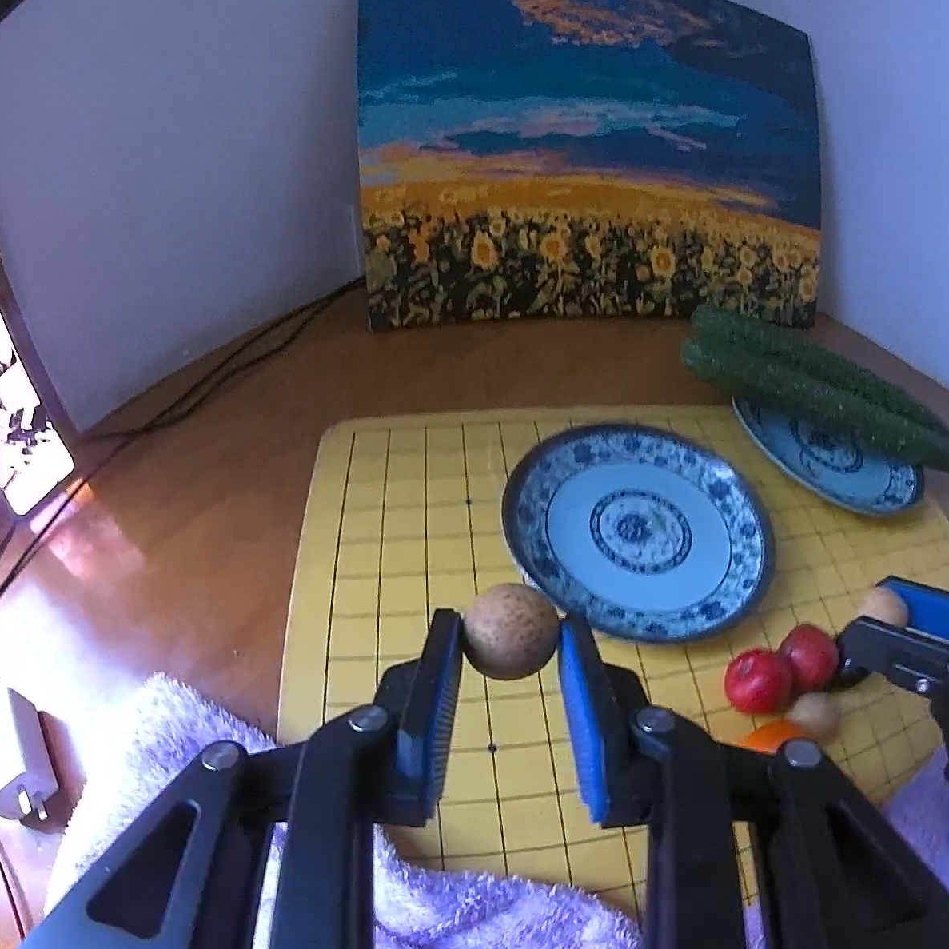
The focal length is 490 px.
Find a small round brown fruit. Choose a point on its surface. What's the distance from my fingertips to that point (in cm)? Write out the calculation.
Where the fingertips would meet: pixel (504, 627), depth ≈ 13.1 cm
Small round brown fruit: pixel (509, 623), depth ≈ 10.9 cm
Ahead = object depth - fingertip depth = 10.9 - 13.1 = -2.2 cm
Right of the fingertips ≈ 0.1 cm
Down from the fingertips ≈ -0.7 cm
Straight-line distance = √(ahead² + right² + down²) = √((-2.2)² + 0.1² + (-0.7)²) = 2.3 cm
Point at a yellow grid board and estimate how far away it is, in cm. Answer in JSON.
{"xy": [403, 528], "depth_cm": 25.6}
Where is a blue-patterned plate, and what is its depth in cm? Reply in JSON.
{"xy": [638, 528], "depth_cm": 25.5}
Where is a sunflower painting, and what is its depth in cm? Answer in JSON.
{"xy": [580, 139], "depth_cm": 34.6}
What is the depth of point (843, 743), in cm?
17.4
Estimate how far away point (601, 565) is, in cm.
23.9
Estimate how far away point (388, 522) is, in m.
0.26
